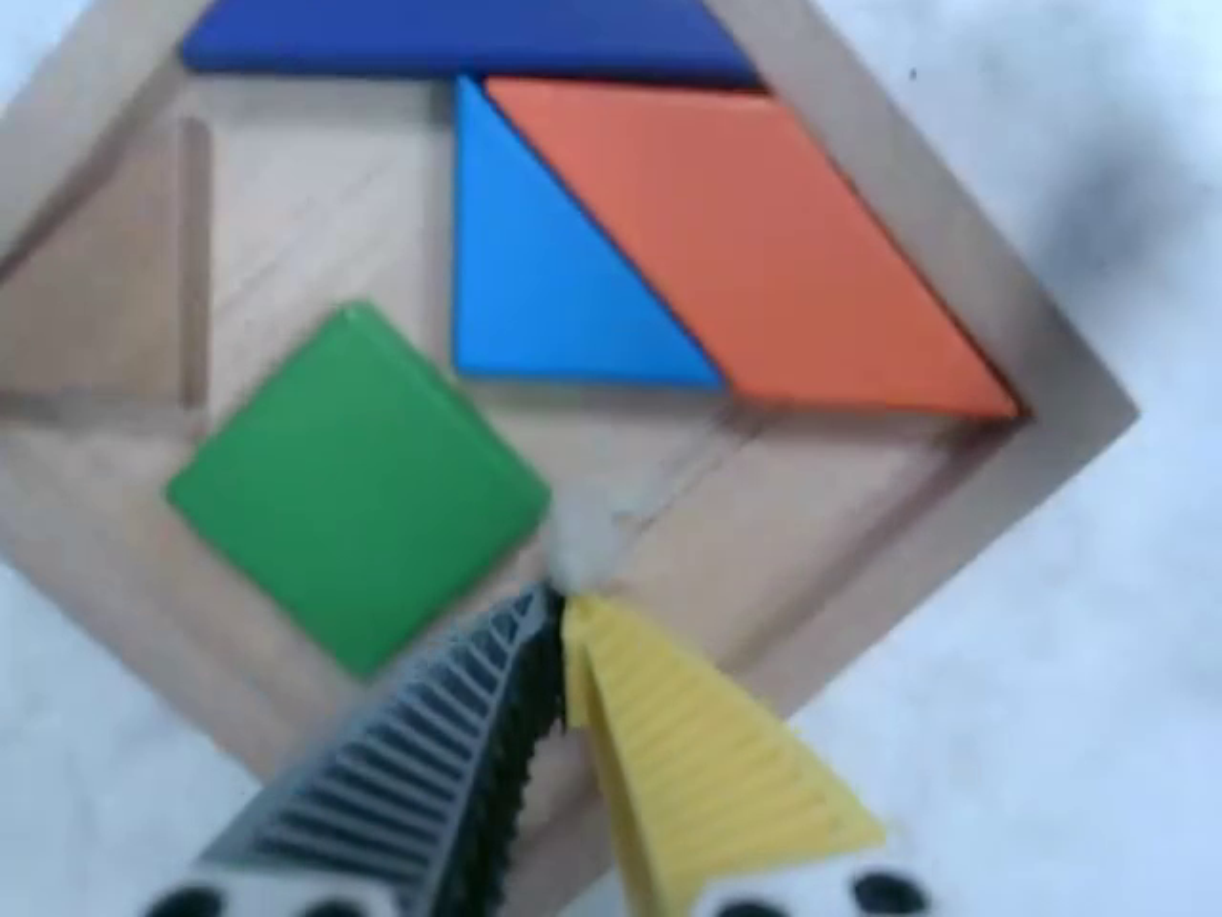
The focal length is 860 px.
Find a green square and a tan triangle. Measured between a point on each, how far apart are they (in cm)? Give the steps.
Green square: pixel (358, 488), depth ~ 11.1 cm
Tan triangle: pixel (104, 310), depth ~ 11.2 cm
Difference in the image plane ~ 4.0 cm
Depth difference = 11.2 - 11.1 = 0.1 cm
Total distance = sqrt(difference in the image plane**2 + depth difference**2) = sqrt(4.0**2 + 0.1**2) = 4.0 cm
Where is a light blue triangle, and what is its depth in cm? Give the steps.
Pixel: (548, 304)
Opposite edges: (453, 350), (597, 228)
Size in the image = sqrt((597 - 453)**2 + (350 - 228)**2) = 189 px
True size ~ 2.3 cm
Distance = focal length * true size / size in the image = 860 * 2.3 / 189 = 10.5 cm
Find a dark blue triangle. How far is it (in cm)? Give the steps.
Pixel: (596, 39)
Opposite edges: (196, 30), (732, 43)
Size in the image = sqrt((732 - 196)**2 + (43 - 30)**2) = 536 px
True size ~ 6.2 cm
Distance = focal length * true size / size in the image = 860 * 6.2 / 536 = 9.9 cm
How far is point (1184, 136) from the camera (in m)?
0.11
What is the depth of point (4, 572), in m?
0.12
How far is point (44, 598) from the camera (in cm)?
12.4
